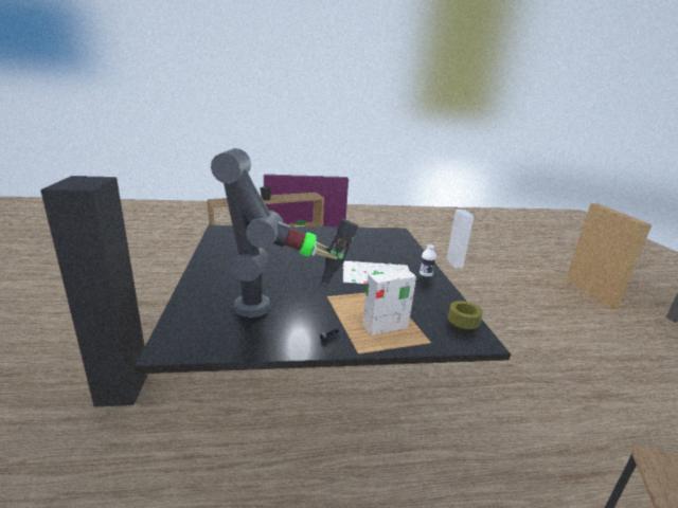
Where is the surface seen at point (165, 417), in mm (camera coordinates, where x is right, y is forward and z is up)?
(-908, 2051, -858)

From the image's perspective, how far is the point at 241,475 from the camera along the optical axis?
1777 mm

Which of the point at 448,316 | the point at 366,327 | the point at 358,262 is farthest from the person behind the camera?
the point at 358,262

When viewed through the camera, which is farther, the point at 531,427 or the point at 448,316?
the point at 531,427

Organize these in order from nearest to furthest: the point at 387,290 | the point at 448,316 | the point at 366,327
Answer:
the point at 387,290 < the point at 366,327 < the point at 448,316

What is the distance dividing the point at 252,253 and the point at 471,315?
2.561 ft

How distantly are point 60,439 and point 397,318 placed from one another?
5.845 feet

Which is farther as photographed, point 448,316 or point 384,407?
point 384,407

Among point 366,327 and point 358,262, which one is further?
point 358,262

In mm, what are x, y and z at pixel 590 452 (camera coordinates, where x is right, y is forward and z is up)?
(1295, 2014, -1022)

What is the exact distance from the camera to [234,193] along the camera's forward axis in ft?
3.926

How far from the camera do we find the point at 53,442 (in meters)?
1.872

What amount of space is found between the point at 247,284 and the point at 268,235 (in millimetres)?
230

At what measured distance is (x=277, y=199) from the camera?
8.644 feet

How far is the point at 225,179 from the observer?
3.852 feet

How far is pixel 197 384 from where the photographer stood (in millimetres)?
2283

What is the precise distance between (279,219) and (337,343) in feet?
1.432

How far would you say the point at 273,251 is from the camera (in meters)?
1.887

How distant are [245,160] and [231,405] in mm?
1503

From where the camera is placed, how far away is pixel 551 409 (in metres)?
2.279

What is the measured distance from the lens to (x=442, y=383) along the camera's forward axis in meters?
2.419

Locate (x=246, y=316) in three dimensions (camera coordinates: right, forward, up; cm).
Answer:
(-31.9, 134.7, -21.7)

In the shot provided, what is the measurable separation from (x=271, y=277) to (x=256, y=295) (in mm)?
286
